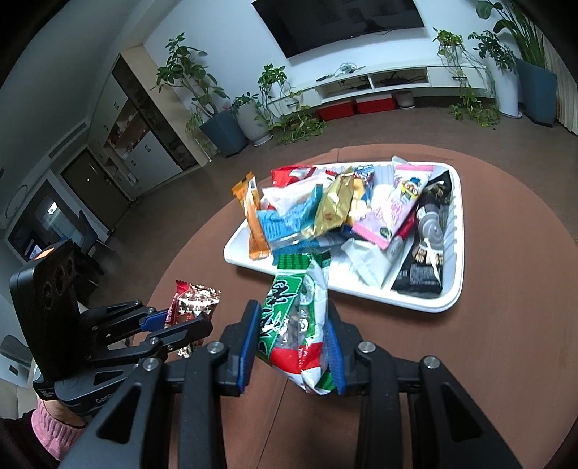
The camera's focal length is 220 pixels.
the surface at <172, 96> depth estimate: 1895 millimeters
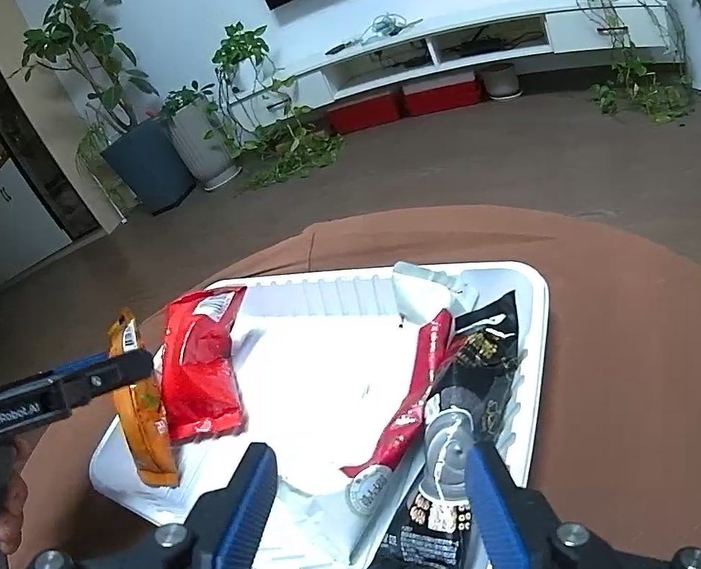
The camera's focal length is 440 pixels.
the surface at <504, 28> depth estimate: 1537 millimeters
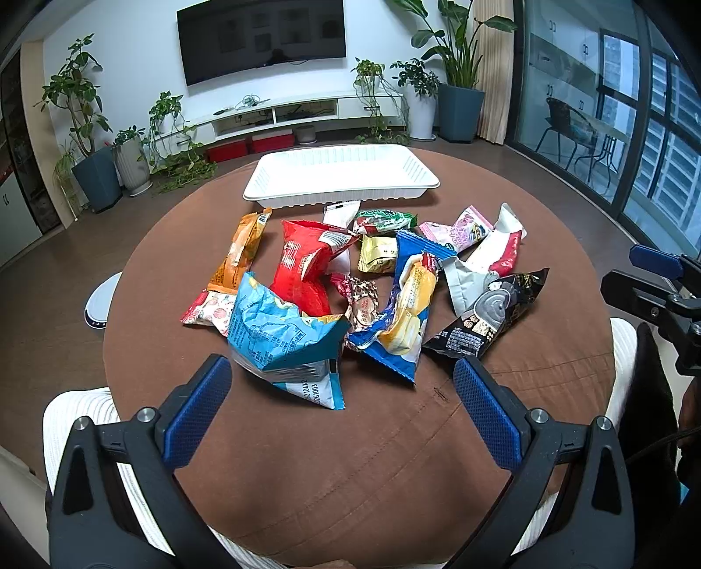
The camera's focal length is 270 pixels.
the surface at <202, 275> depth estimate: 288 millimeters
